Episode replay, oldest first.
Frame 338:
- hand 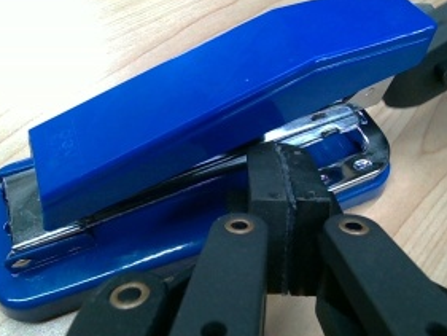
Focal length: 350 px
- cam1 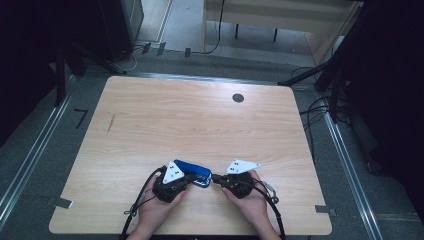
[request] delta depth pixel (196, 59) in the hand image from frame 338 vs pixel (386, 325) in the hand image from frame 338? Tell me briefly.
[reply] by 5.3 centimetres
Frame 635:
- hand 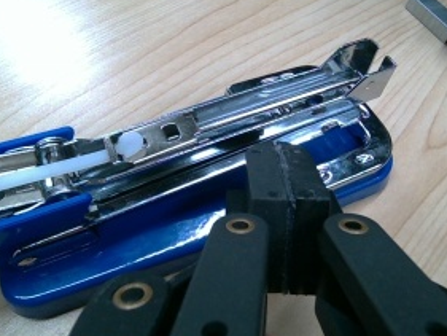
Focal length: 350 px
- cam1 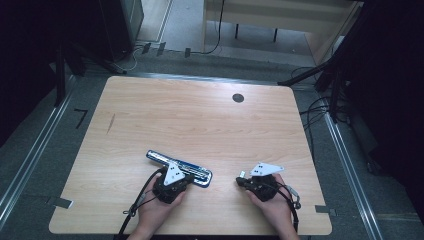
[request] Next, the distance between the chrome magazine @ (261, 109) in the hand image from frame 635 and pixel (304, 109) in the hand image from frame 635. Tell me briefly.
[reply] roughly 1.5 centimetres
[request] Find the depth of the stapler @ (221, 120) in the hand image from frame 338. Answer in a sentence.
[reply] That's 8.1 centimetres.
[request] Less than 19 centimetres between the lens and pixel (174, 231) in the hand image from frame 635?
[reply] Yes.
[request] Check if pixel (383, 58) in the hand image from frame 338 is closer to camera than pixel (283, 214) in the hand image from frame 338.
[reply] No.
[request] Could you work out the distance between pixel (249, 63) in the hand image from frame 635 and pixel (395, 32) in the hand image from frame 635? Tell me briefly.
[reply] Looks like 8.8 centimetres.
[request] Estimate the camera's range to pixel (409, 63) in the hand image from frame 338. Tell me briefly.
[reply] Estimated at 9.2 centimetres.
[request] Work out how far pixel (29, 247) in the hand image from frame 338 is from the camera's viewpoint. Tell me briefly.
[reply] Roughly 9.1 centimetres.
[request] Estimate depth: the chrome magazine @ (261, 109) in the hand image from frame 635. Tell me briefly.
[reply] Somewhere near 10.9 centimetres.
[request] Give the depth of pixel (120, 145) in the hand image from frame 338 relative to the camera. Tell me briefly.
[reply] About 8.1 centimetres from the camera.
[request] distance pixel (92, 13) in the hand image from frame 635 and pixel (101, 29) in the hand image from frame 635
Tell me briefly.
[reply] Straight line: 1.4 centimetres.
